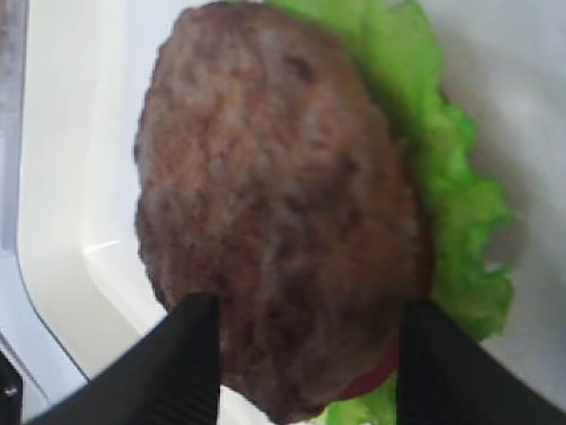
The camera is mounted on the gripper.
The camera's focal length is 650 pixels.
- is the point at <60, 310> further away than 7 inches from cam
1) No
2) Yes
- 2)
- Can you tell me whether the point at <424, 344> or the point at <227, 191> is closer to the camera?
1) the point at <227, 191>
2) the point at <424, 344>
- 2)
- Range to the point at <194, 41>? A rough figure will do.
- 5 inches
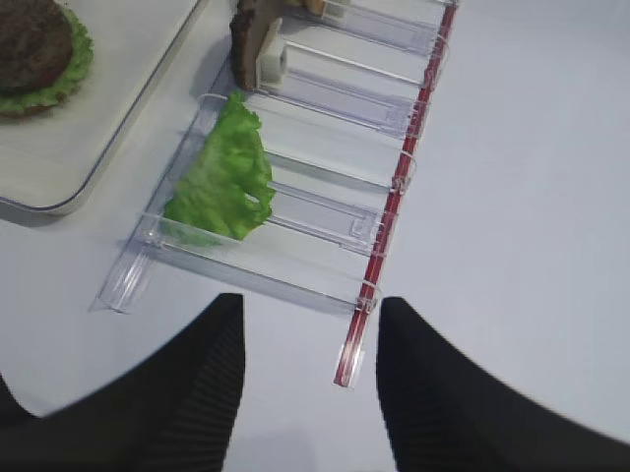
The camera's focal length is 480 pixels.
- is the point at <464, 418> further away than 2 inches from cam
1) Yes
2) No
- 1)
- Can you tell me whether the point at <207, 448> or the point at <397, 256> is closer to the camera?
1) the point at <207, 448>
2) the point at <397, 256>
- 1)
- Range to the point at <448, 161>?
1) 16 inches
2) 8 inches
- 1)
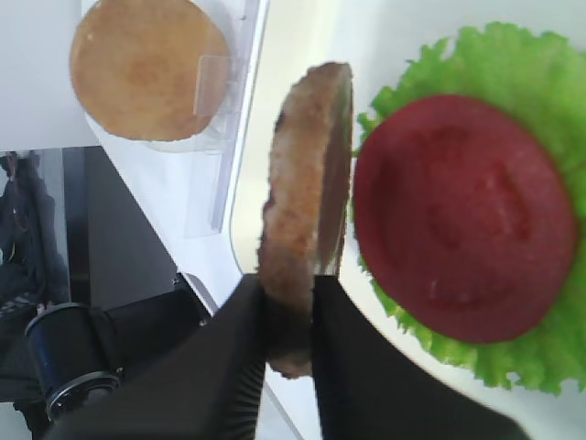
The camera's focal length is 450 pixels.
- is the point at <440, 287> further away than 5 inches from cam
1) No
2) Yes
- 2)
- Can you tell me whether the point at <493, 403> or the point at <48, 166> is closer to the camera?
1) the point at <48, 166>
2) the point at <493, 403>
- 2)
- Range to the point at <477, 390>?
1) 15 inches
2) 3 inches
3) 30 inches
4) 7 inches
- 4)
